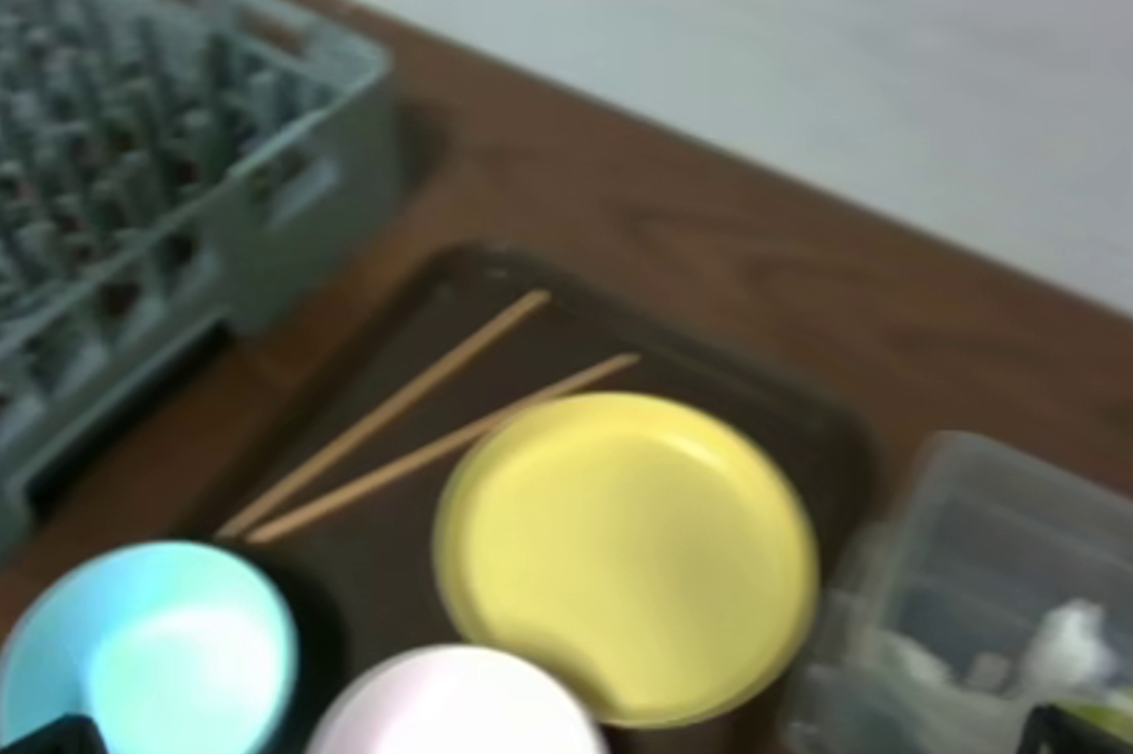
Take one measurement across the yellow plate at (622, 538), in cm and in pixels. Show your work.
Physical span ~ 19.1 cm
Opposite edges: (471, 456), (794, 651)
Span in the image = sqrt((794 - 471)**2 + (651 - 456)**2) = 377 px
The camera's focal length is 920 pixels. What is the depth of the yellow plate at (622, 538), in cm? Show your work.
Depth = focal length * physical span / span in the image = 920 * 19.1 / 377 = 46.6 cm
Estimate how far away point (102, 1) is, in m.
0.649
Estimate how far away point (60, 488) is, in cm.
48.1
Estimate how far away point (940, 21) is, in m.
0.534
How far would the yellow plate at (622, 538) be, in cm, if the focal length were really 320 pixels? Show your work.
Depth = focal length * physical span / span in the image = 320 * 19.1 / 377 = 16.2 cm
